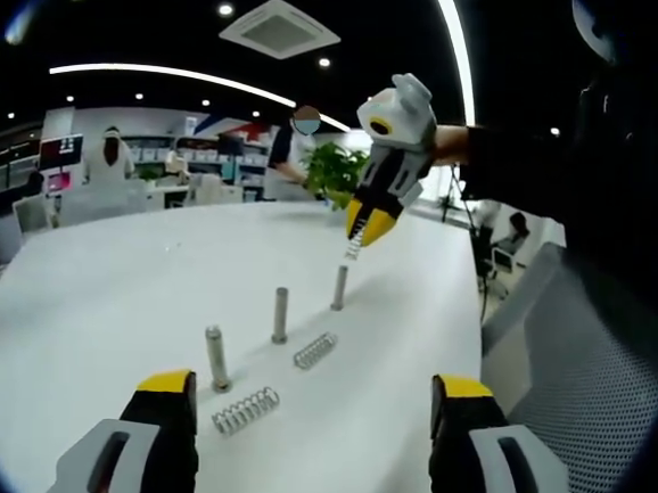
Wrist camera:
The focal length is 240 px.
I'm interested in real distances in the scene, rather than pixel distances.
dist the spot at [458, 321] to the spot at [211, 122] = 585.5 centimetres
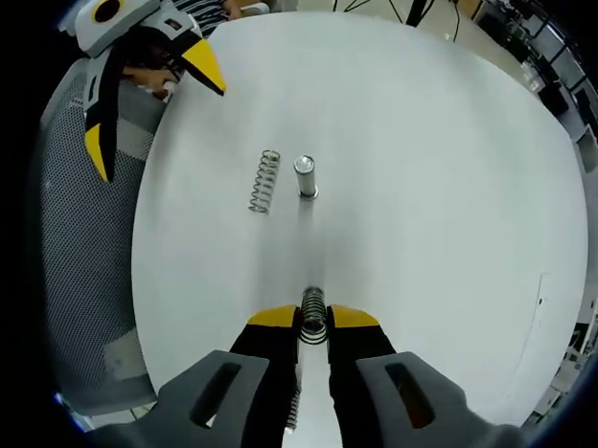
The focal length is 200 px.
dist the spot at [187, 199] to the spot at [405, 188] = 19.9 centimetres
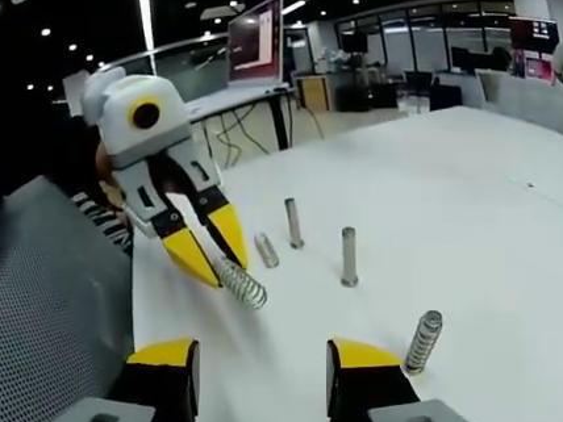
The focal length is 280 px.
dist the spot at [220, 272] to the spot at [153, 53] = 562.5 centimetres
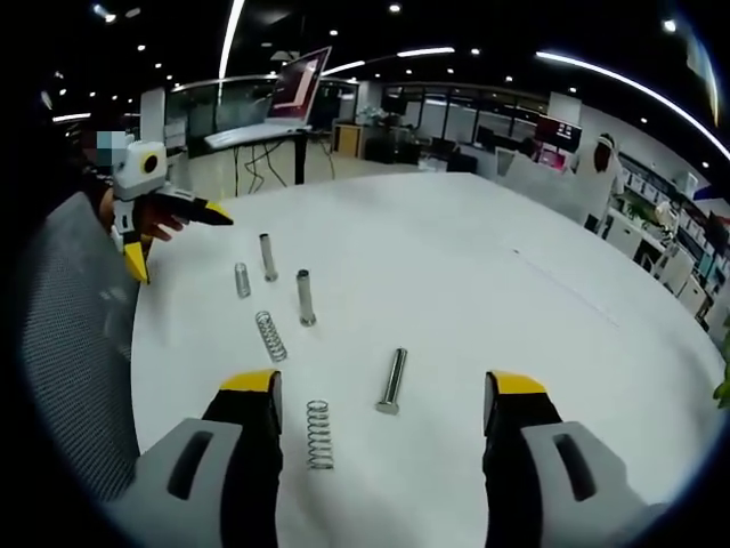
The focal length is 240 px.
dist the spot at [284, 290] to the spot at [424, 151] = 503.3 centimetres
